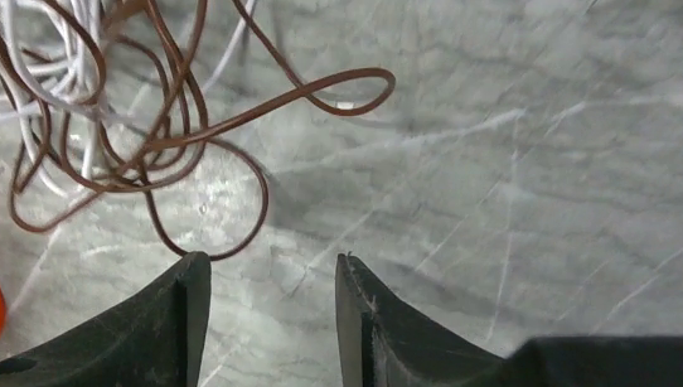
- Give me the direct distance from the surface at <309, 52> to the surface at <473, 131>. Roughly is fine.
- Approximately 0.05m.
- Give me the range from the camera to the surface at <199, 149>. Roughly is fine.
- Approximately 0.17m.
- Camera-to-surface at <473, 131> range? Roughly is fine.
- Approximately 0.15m.
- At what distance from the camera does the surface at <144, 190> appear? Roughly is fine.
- Approximately 0.18m.
